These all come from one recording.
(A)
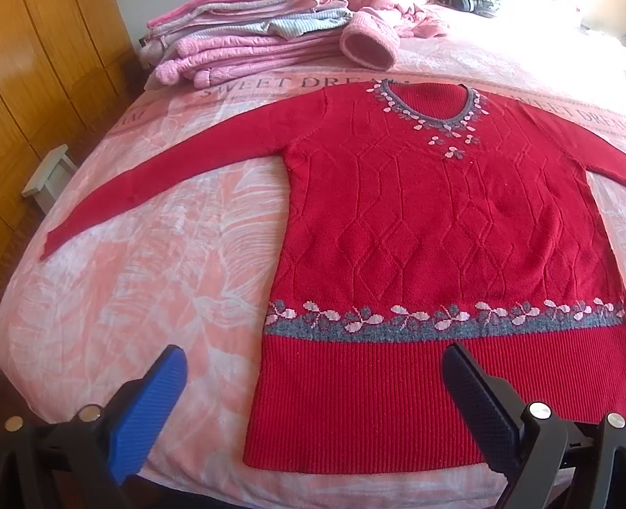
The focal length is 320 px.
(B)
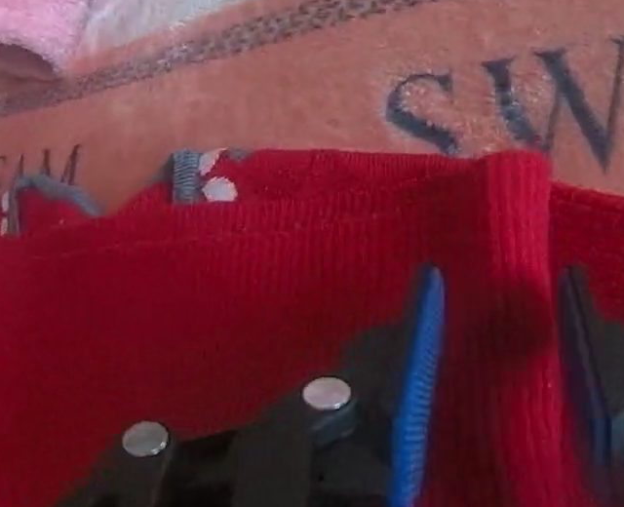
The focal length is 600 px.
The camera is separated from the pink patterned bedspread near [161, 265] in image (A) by 0.317 m.
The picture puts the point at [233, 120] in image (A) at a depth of 0.461 m.
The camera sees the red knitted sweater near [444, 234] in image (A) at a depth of 0.295 m.
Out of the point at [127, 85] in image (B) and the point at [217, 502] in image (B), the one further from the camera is the point at [127, 85] in image (B).
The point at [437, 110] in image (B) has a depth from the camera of 0.175 m.
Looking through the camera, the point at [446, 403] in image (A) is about 0.206 m away.
